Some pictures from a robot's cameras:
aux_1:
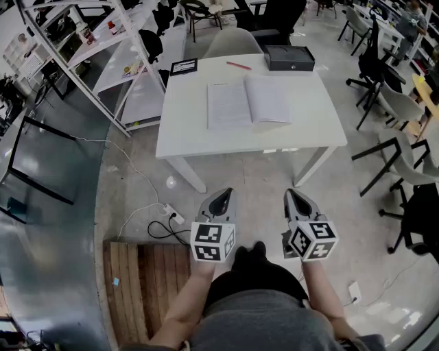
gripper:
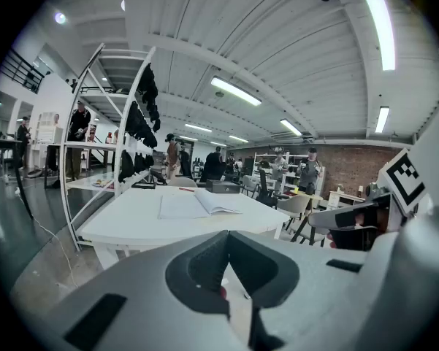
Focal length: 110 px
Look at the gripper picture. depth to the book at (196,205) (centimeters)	48
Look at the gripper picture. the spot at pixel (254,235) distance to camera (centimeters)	9
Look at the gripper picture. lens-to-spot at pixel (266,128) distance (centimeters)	416
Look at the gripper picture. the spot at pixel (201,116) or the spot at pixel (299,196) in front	spot at pixel (299,196)
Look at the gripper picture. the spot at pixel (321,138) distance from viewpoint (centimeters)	317
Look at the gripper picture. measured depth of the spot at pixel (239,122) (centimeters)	395
